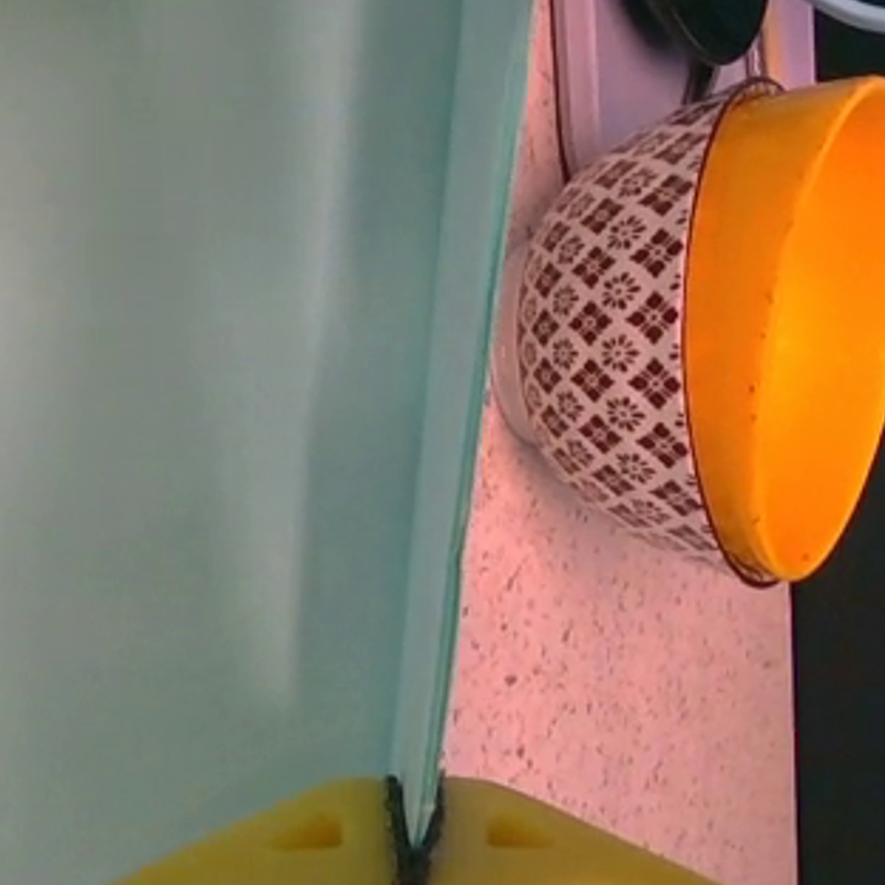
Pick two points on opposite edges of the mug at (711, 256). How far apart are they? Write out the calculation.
Real size ≈ 9.8 cm
Opposite edges: (667, 545), (738, 86)
Size in pixels = sqrt((738 - 667)^2 + (545 - 86)^2) = 464 px
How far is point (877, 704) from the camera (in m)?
0.479
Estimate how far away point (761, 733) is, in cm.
45.5
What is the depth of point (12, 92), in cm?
15.5
